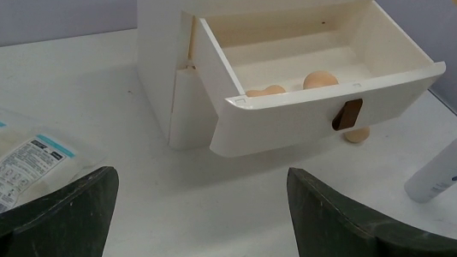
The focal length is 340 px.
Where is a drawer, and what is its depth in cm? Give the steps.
Pixel: (242, 53)
Opposite edges: (205, 89), (418, 47)
Apparent span = √((418 - 205)² + (89 - 47)²) = 217 px
True span ≈ 24.8 cm
Distance from the camera = focal length × true span / apparent span = 340 × 24.8 / 217 = 38.9 cm
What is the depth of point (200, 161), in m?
0.51
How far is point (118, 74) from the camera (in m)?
0.59
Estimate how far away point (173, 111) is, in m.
0.45
